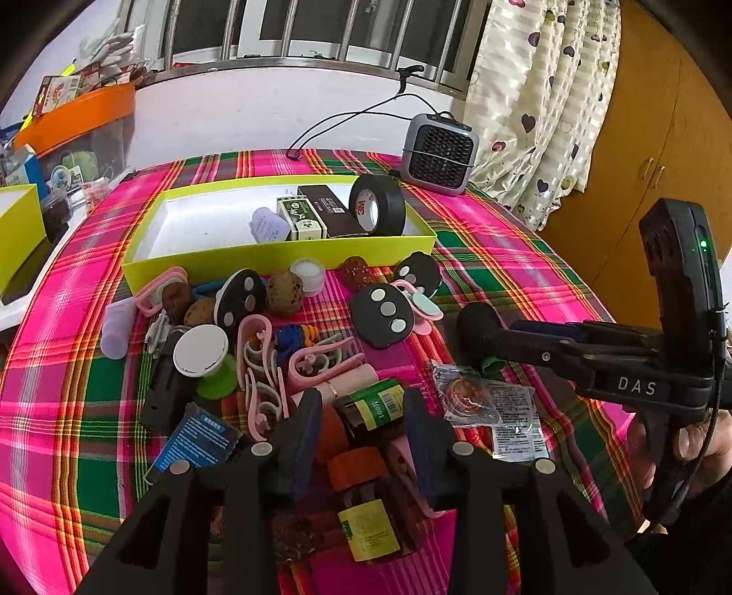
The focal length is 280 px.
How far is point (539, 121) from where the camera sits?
0.54 meters

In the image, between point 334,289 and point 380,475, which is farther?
point 334,289

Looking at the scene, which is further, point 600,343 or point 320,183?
point 320,183

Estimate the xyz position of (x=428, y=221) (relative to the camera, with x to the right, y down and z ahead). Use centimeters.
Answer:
(8.5, -13.0, 34.3)

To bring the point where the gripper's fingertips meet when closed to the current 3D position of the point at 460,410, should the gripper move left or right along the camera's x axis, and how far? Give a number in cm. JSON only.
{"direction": "right", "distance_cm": 6.1}

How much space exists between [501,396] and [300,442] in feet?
0.48

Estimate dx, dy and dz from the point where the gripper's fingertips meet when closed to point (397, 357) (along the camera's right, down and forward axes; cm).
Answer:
(2.4, -1.0, 6.0)

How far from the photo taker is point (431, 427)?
0.287 feet

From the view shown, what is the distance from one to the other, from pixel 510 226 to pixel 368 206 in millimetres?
296

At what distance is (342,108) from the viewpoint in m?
0.55

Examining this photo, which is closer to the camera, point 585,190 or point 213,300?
point 213,300

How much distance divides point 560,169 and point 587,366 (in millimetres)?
1030

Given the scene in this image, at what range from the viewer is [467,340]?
0.19m

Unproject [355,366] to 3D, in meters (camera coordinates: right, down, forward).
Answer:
(-0.004, 0.027, 0.166)

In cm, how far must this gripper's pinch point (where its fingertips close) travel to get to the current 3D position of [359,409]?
0.7

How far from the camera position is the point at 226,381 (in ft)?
0.48

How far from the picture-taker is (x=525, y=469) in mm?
63

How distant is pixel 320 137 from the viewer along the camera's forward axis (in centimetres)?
59.3

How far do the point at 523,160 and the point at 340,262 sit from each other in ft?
2.63

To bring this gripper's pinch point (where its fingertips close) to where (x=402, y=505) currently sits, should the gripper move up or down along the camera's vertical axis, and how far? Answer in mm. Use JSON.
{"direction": "down", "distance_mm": 45}

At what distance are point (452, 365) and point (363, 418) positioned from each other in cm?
9.2

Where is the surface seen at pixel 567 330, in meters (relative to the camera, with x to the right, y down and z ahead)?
(0.143, 0.006, 0.159)

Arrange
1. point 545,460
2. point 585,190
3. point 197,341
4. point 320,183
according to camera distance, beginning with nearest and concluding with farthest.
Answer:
point 545,460, point 197,341, point 320,183, point 585,190

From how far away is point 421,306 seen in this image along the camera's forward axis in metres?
0.20

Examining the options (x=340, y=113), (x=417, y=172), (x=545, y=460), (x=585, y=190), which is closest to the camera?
(x=545, y=460)

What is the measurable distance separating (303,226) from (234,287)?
0.09 meters

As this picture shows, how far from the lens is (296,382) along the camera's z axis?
146 millimetres
